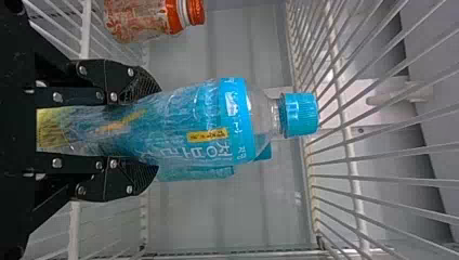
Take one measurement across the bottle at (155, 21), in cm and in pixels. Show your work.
Real size ≈ 12.8 cm
Edge pixels: (105, 21), (204, 21)
Size in pixels = 204 - 105 = 99 px
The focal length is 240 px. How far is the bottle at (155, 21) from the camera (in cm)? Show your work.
Depth = focal length × real size / size in pixels = 240 × 12.8 / 99 = 31.0 cm
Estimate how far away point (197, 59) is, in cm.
45.9
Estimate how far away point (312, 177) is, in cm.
38.3
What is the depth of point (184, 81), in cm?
45.2
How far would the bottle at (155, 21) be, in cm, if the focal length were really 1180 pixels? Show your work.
Depth = focal length × real size / size in pixels = 1180 × 12.8 / 99 = 152.6 cm
